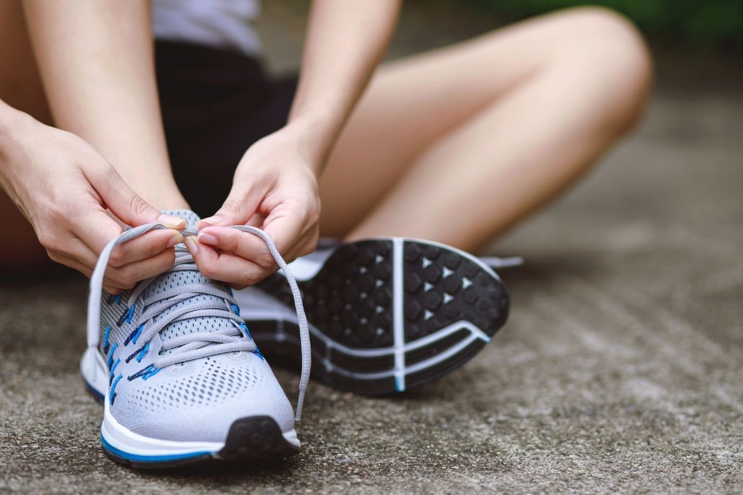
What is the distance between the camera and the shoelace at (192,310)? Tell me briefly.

Around 70.5 centimetres.

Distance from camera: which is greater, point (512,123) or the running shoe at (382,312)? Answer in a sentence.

It's point (512,123).

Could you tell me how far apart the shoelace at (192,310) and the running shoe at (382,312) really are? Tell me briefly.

approx 16.2 centimetres

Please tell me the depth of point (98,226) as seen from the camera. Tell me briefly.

About 66.1 centimetres from the camera.

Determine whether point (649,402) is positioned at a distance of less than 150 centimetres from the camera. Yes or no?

yes

